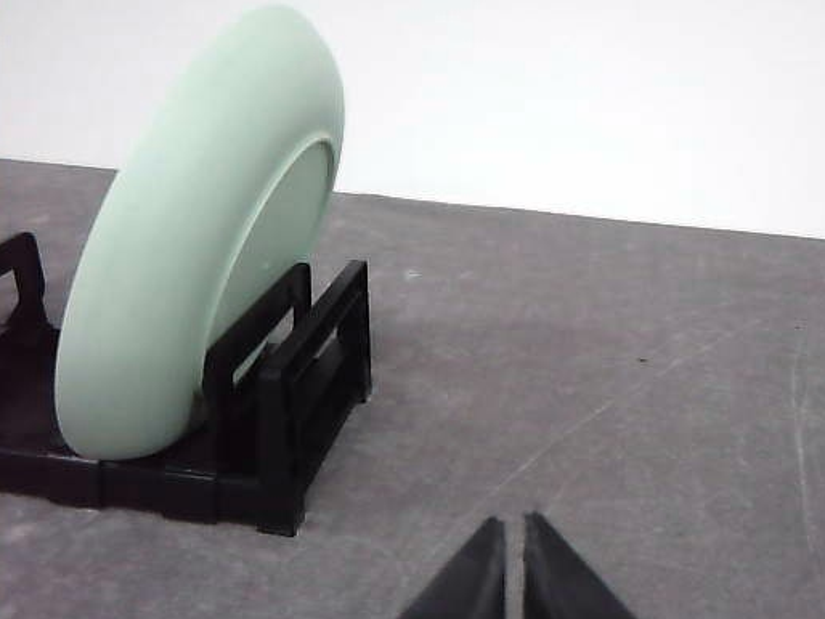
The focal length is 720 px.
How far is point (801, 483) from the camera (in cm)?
36.0
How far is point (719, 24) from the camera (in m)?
0.624
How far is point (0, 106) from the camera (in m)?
0.700
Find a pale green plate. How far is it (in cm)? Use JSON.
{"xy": [215, 204], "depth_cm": 23.2}
